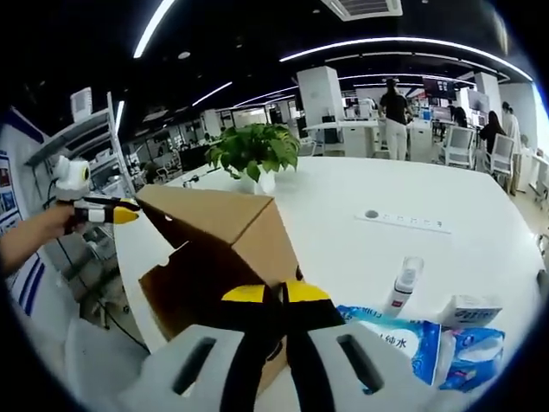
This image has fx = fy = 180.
### Compute the depth of point x=334, y=177 in camera coordinates.
About 75.1 centimeters

### camera to point x=414, y=283 distance pls
About 15.8 centimeters

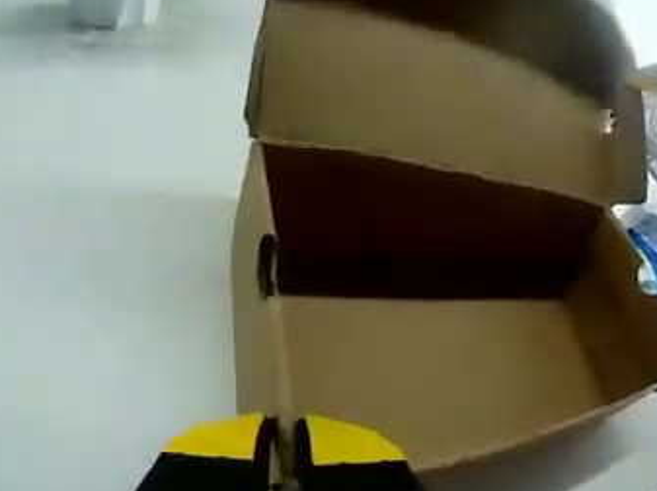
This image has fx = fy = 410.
### Compute the depth of point x=195, y=18 in camera coordinates.
About 52.2 centimeters

### camera to point x=94, y=408 distance pls
About 16.8 centimeters

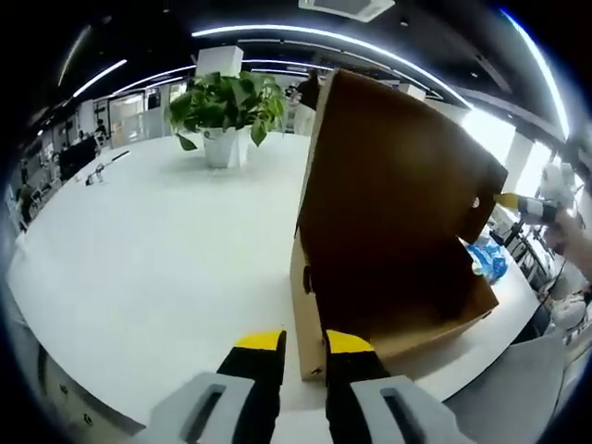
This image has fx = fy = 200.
### Compute the depth of point x=375, y=374 in camera coordinates.
About 6.2 centimeters

### camera to point x=196, y=110 distance pls
About 32.7 centimeters

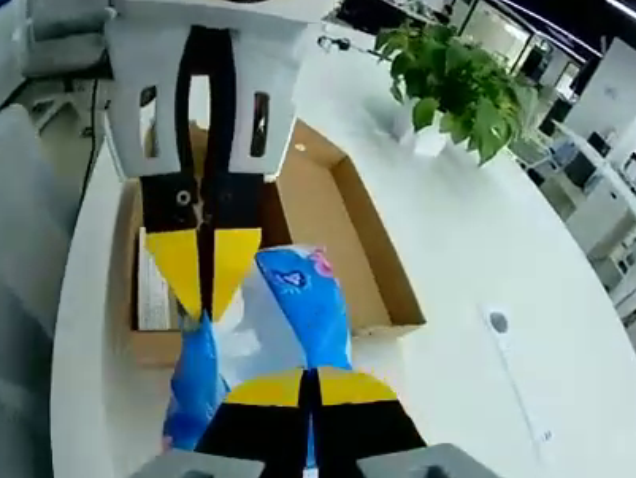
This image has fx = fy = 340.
### Compute the depth of point x=291, y=40 in camera coordinates.
About 11.2 centimeters

### camera to point x=157, y=26 distance pls
About 8.6 centimeters

